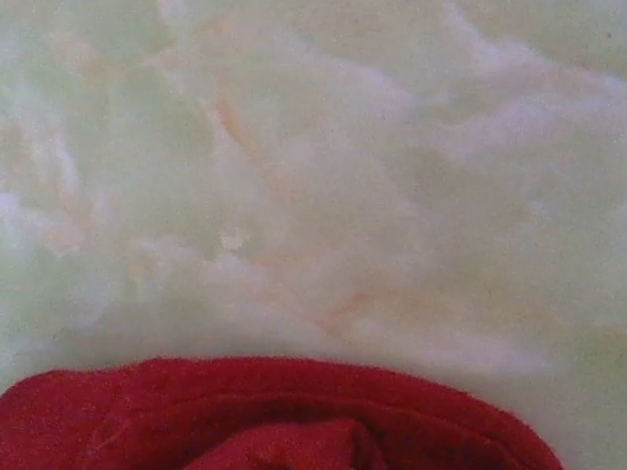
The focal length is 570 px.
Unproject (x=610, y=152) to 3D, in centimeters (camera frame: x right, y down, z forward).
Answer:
(3.9, -1.1, 7.5)

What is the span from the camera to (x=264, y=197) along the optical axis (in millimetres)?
90

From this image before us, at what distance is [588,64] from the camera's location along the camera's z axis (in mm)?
74

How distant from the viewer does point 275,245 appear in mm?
91

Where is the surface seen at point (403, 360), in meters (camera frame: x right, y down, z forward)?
(0.014, 0.020, 0.087)

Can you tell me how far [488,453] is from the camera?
0.272 ft

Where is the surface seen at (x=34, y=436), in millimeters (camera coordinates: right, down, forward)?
(-54, 38, 104)

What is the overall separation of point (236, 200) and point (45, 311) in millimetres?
47

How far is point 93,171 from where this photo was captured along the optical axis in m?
0.099

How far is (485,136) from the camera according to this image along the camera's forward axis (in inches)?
3.13

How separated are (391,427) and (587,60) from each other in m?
0.059

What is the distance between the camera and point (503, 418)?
83mm

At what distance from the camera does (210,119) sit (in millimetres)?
91

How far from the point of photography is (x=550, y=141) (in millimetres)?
77

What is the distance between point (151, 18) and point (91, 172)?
2.8cm
